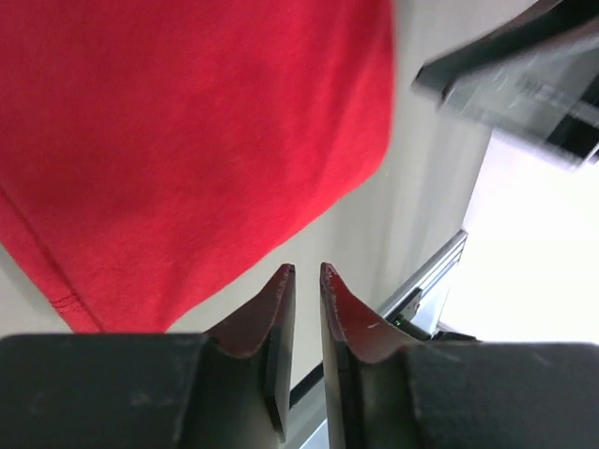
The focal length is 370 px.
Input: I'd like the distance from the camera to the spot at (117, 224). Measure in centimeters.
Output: 16.7 centimetres.
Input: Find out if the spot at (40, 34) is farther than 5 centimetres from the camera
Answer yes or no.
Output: Yes.
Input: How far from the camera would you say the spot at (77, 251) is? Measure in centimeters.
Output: 15.6 centimetres.
